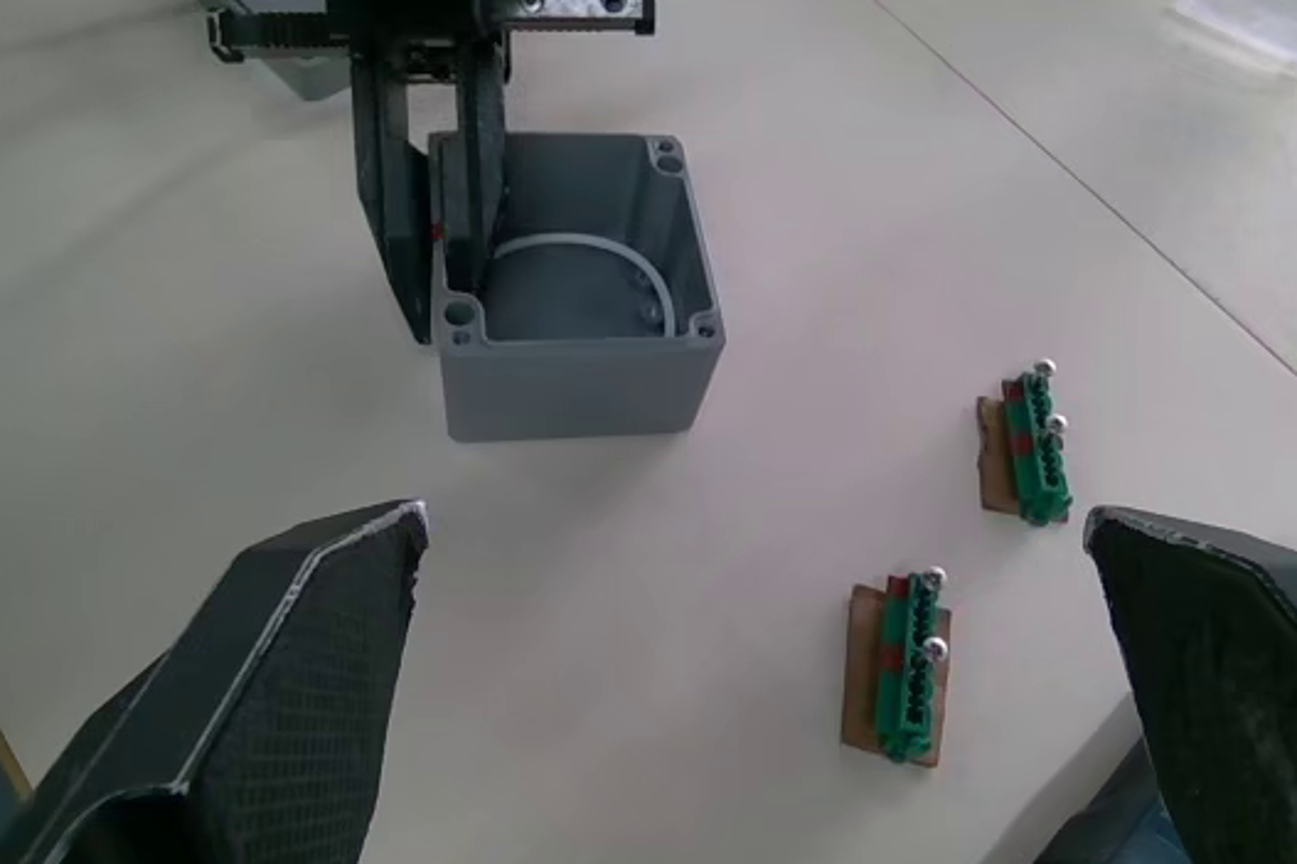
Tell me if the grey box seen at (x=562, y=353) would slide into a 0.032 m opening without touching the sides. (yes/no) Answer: no
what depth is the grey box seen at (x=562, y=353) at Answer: Estimated at 0.233 m.
